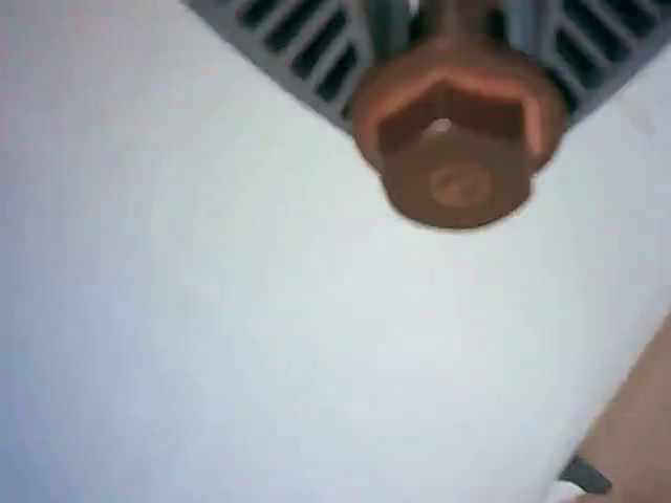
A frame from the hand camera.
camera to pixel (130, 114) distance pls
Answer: Looks like 15.0 centimeters.
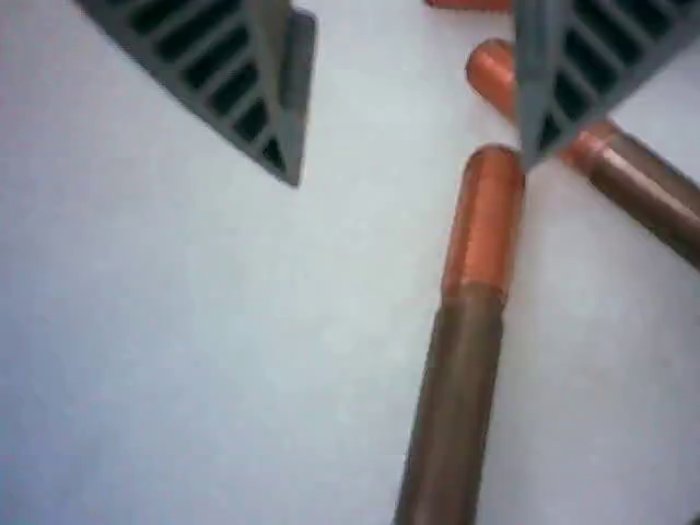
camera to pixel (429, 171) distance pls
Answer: Looks like 4.0 centimeters.
